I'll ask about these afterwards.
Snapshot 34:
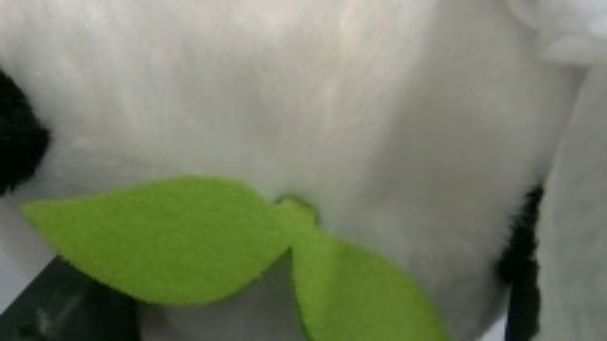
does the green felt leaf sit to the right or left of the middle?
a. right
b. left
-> b
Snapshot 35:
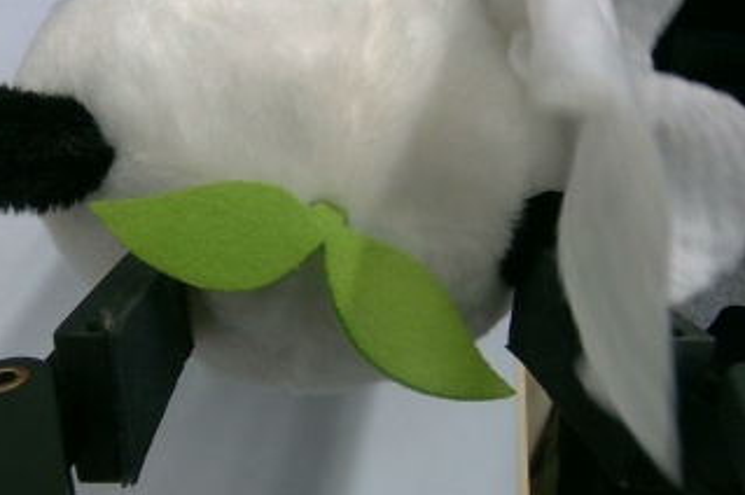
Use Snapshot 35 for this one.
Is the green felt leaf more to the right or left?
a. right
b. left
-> b
